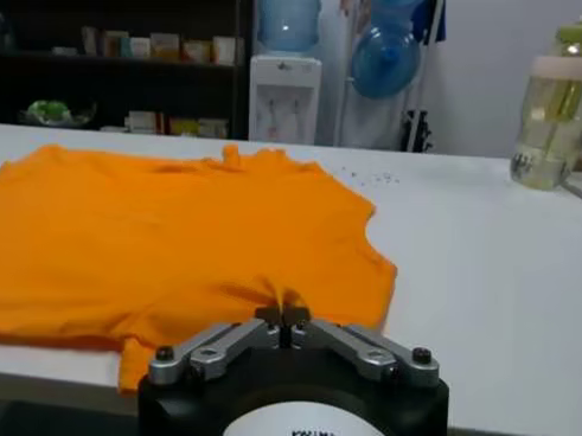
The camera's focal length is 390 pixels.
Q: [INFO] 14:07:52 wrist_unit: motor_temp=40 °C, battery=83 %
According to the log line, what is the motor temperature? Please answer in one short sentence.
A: The motor temperature is 40 °C.
Q: Now find how far the shirt seen at x=116, y=249 is from pixel x=221, y=124.
A: 167 cm
Q: Note to self: check how much farther pixel x=281, y=110 is from the camera than the shirt seen at x=116, y=249.
A: 131 cm
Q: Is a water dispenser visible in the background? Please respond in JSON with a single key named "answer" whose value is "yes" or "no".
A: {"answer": "yes"}
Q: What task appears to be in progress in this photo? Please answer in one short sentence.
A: The gripper appears to be folding or straightening an orange garment on a white table.
Q: Could you estimate how far pixel x=477, y=57 is from the camera?
A: 189 cm
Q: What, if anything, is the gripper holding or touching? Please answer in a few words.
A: An orange piece of fabric
Q: Range to pixel x=499, y=107?
A: 197 cm
